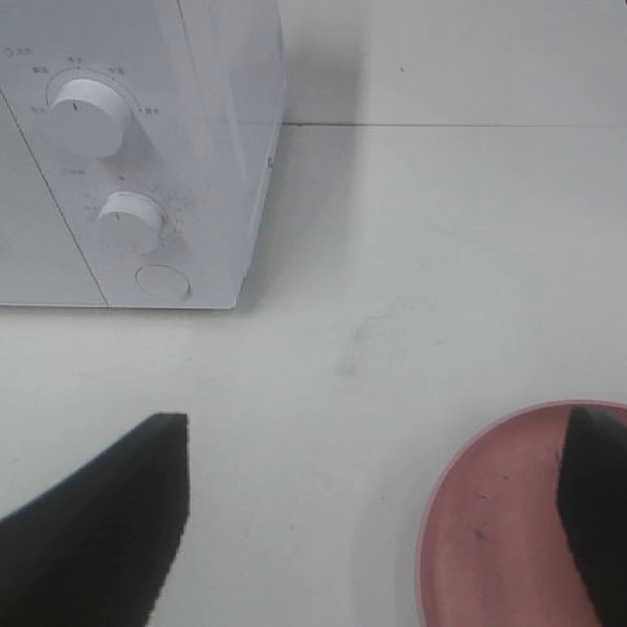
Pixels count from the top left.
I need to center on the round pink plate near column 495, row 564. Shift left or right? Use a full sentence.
The side of the gripper that the round pink plate near column 495, row 564 is on is the right.

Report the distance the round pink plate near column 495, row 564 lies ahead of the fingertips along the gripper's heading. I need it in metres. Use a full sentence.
The remaining forward travel before the fingers are even with the round pink plate near column 495, row 564 is 0.180 metres.

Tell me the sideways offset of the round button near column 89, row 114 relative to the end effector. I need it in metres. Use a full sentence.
The lateral offset of the round button near column 89, row 114 from the gripper fingertips is 0.137 metres to the left.

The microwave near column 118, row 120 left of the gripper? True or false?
true

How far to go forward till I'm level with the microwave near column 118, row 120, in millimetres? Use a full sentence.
The forward distance from the fingertips along the gripper's pointing direction to the microwave near column 118, row 120 is 243 millimetres.

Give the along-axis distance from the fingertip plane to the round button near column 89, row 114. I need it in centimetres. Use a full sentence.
The forward distance from the fingertips along the gripper's pointing direction to the round button near column 89, row 114 is 23.9 centimetres.

